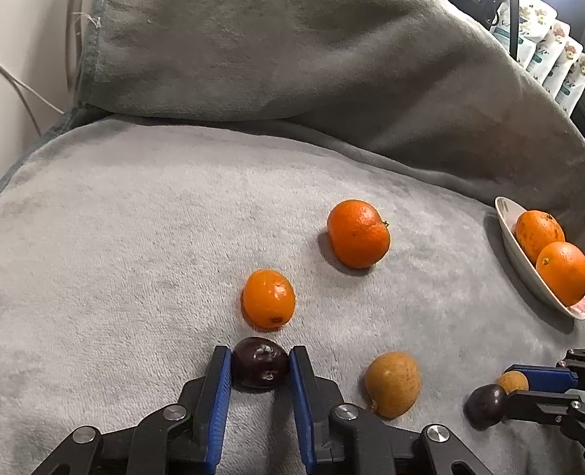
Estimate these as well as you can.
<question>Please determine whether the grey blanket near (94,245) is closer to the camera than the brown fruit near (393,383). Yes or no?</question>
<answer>no</answer>
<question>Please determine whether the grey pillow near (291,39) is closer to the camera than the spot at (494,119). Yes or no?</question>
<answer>yes</answer>
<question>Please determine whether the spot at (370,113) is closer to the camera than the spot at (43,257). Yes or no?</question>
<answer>no</answer>
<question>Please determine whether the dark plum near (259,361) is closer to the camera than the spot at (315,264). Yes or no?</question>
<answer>yes</answer>
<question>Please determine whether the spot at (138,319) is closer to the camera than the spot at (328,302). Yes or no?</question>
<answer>yes</answer>
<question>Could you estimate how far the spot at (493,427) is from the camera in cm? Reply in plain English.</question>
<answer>12.2 cm.</answer>
